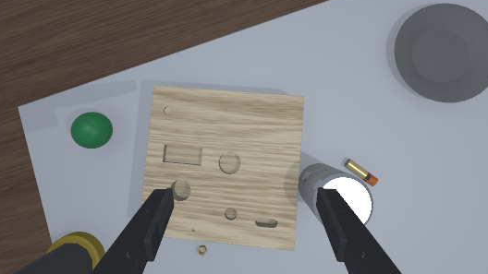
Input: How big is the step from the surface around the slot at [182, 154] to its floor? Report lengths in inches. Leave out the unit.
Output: 0.4
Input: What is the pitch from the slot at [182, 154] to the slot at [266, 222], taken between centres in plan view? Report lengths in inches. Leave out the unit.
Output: 5.7
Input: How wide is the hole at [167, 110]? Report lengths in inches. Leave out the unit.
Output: 0.4
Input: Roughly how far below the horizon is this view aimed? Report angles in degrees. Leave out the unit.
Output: 87
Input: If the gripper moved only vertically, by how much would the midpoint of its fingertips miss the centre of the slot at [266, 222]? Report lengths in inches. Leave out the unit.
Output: 3.5
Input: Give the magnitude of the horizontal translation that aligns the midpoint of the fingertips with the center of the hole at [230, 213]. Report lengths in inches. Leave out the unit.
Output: 3.3
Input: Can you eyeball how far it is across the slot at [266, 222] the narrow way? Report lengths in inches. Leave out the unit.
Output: 0.5
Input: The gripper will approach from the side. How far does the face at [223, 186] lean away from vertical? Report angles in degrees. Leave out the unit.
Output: 90
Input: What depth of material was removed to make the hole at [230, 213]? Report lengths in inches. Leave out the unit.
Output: 0.4
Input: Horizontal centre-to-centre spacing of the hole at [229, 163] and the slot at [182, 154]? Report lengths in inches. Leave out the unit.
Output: 2.6
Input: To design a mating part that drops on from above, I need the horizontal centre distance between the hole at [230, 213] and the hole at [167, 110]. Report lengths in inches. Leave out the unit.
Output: 6.5
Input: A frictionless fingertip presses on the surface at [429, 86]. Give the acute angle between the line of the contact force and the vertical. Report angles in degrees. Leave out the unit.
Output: 25
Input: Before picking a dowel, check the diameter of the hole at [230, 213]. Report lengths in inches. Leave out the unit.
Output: 0.7
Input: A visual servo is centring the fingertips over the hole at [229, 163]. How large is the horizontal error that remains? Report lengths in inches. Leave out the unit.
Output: 1.3
